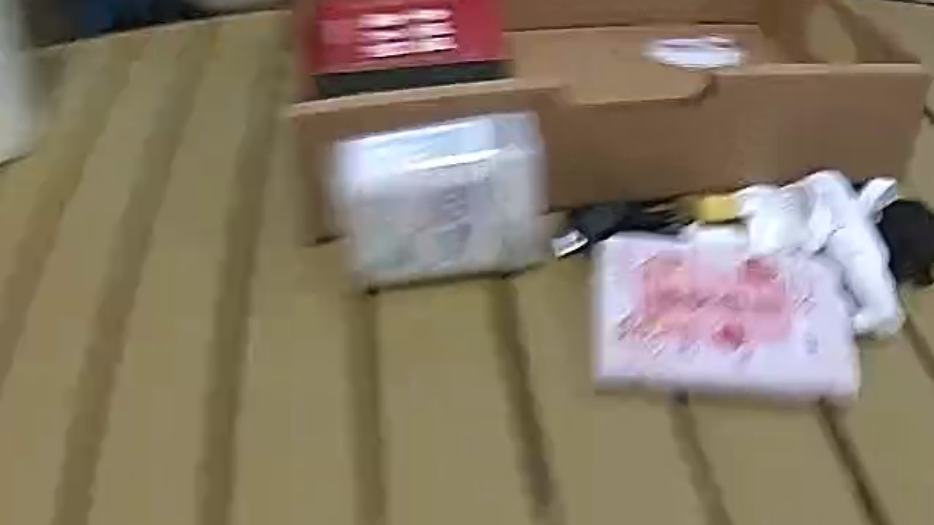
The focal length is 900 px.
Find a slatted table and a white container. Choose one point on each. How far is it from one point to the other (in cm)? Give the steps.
Slatted table: pixel (157, 477), depth ≈ 30.5 cm
White container: pixel (432, 189), depth ≈ 34.4 cm
Offset in the image plane ≈ 14.9 cm
Depth offset = 34.4 - 30.5 = 3.9 cm
Straight-line distance = √(offset in the image plane² + depth offset²) = √(14.9² + 3.9²) = 15.4 cm
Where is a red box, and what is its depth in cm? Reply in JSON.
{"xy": [402, 28], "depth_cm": 48.4}
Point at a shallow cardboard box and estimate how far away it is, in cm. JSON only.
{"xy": [713, 96], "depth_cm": 39.3}
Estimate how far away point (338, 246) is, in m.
0.399
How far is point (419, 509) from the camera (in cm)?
30.3
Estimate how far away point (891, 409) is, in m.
0.349
